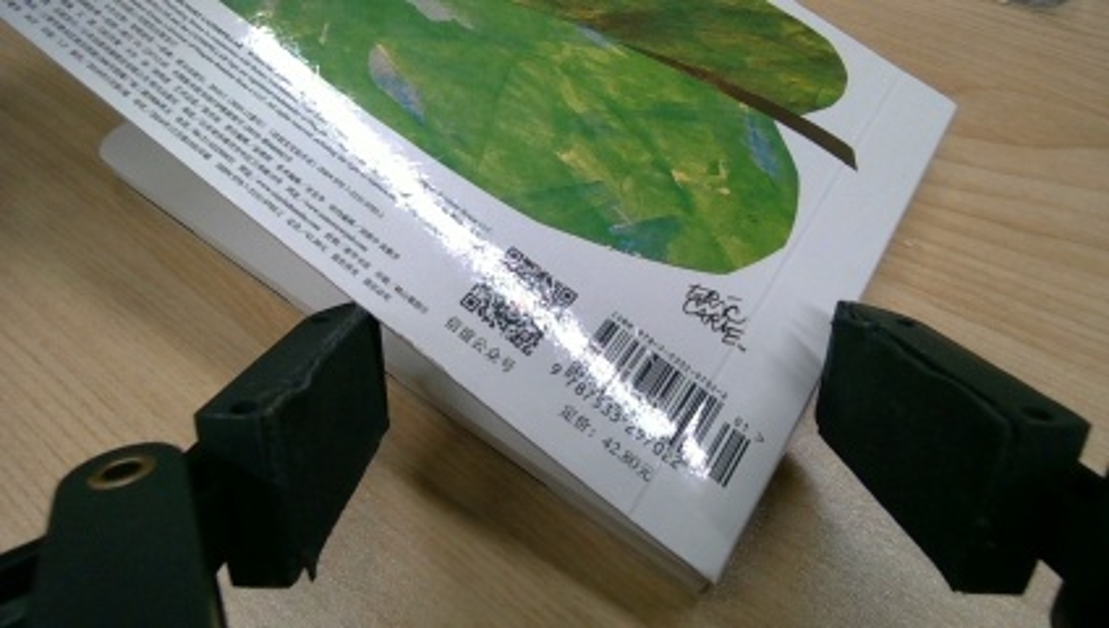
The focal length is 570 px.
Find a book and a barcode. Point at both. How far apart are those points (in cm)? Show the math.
Book: at (595, 184), depth ≈ 11.0 cm
Barcode: at (663, 385), depth ≈ 9.7 cm
Offset across the image ≈ 3.9 cm
Depth offset = 11.0 - 9.7 = 1.3 cm
Distance = sqrt(offset across the image^2 + depth offset^2) = sqrt(3.9^2 + 1.3^2) = 4.1 cm
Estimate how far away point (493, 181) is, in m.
0.108
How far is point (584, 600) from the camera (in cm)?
9.6
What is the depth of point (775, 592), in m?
0.095
